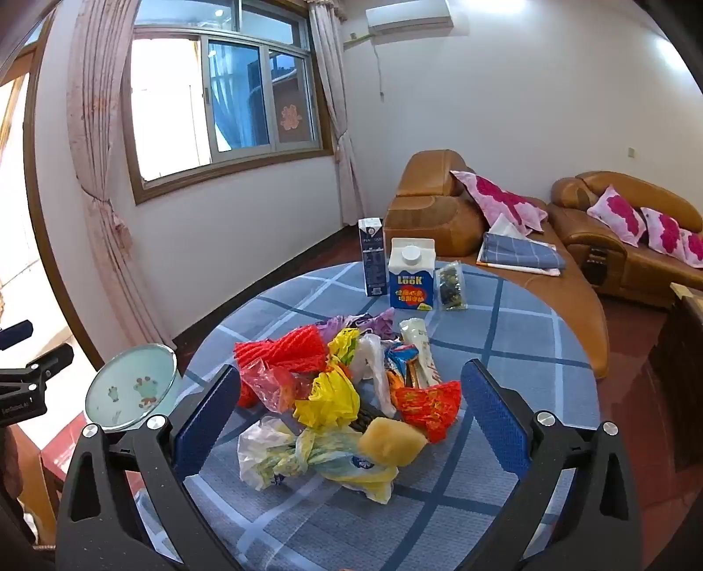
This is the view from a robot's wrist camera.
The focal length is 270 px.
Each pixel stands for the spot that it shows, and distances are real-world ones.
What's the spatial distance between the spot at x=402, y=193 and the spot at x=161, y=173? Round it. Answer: roughly 1.3 m
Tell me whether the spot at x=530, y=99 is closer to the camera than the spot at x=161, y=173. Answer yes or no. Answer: no
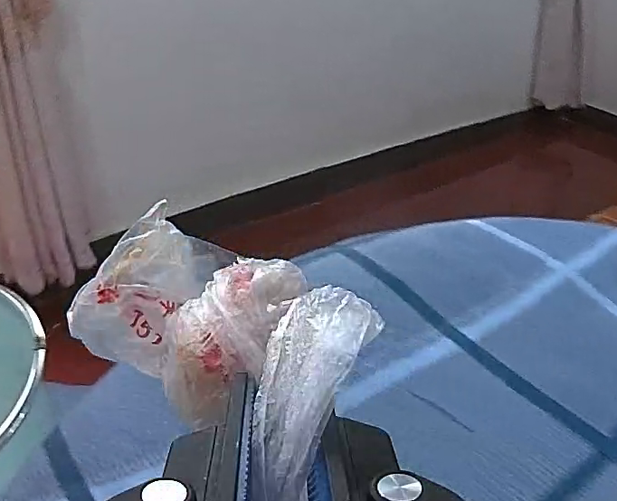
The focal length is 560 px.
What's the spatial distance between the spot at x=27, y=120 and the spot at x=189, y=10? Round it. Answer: roughly 0.5 m
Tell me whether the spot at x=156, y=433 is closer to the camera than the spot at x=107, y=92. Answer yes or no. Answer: yes
